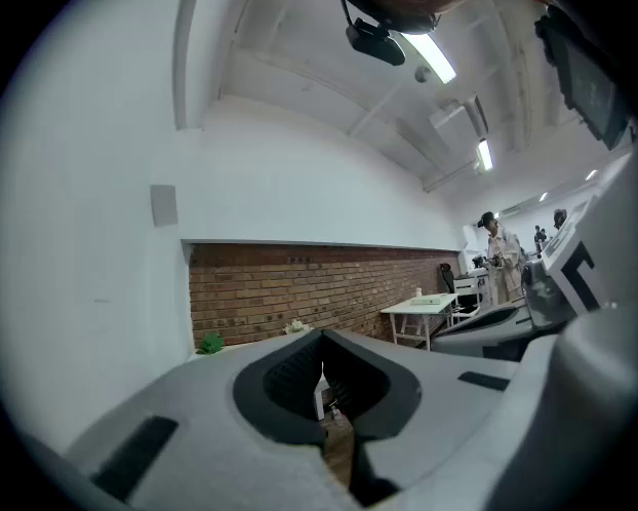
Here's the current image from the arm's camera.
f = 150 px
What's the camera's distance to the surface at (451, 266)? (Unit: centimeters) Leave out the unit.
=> 316.8
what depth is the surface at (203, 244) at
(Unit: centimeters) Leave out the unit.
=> 91.9
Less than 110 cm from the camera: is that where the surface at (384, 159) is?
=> No.
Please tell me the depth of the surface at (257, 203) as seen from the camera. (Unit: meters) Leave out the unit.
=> 1.019
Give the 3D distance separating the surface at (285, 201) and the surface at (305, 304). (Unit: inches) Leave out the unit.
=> 31.8
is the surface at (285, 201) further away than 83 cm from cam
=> Yes.
